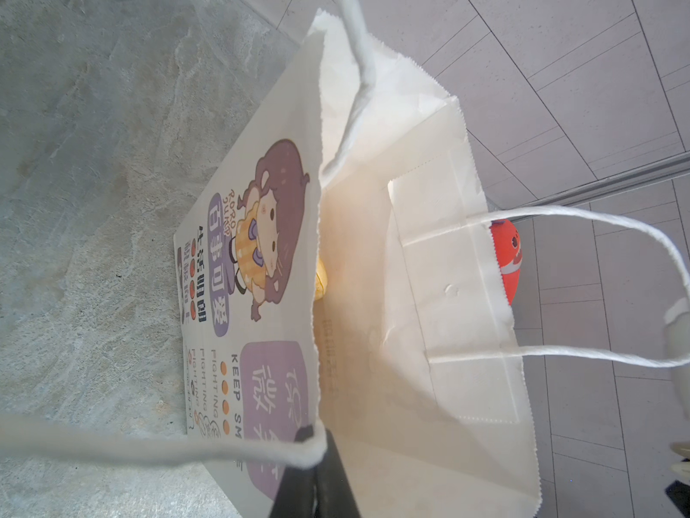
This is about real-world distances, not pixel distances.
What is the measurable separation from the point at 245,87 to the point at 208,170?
14.0 cm

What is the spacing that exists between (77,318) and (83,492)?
143 millimetres

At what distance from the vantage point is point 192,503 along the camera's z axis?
0.272m

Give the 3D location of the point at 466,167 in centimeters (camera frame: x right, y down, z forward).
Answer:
(8.6, -6.2, 22.4)

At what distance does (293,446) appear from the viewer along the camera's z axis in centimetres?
8.0

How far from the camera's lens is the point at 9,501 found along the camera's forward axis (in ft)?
0.626

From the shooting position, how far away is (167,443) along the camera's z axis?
25.7cm

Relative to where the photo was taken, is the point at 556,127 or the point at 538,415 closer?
the point at 556,127

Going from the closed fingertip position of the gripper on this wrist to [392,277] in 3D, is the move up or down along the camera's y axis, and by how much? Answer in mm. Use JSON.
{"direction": "up", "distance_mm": 39}

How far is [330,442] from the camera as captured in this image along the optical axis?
0.084 m

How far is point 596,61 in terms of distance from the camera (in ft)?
1.824

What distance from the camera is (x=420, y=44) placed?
1.805 ft

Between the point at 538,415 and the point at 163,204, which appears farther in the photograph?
the point at 538,415

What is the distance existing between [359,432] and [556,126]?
0.717 m

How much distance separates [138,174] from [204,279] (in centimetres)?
17.2

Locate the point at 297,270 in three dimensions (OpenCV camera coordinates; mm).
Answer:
(-19, 4, 109)

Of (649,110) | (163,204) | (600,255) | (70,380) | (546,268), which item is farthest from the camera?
(546,268)

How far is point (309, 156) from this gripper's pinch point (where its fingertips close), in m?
0.092

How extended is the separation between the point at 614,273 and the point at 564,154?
30.7cm

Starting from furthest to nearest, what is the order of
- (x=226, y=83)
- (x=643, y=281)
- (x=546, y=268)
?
(x=546, y=268)
(x=643, y=281)
(x=226, y=83)

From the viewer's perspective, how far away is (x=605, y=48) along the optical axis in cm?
53.8

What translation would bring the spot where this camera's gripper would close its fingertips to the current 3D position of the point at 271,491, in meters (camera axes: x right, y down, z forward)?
(-0.020, 0.038, 0.025)

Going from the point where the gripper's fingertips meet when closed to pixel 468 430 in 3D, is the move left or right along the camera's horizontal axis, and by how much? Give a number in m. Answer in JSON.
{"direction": "right", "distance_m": 0.097}

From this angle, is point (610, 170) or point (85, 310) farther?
point (610, 170)

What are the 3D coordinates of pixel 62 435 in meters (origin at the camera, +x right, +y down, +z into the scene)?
(-0.242, 0.141, 0.214)

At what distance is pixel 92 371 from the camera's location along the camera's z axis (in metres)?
0.239

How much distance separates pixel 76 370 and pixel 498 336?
34.9 centimetres
